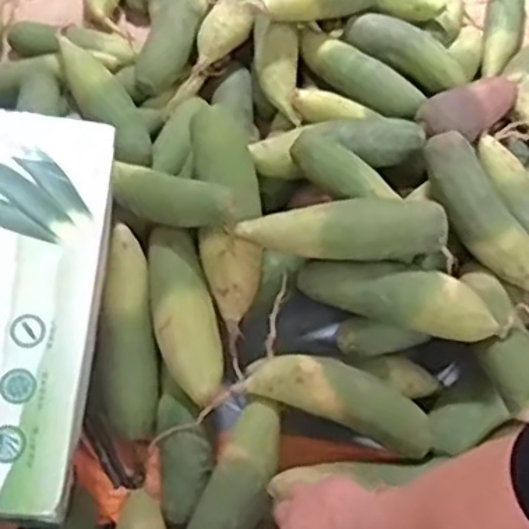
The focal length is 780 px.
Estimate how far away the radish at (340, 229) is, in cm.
77.9
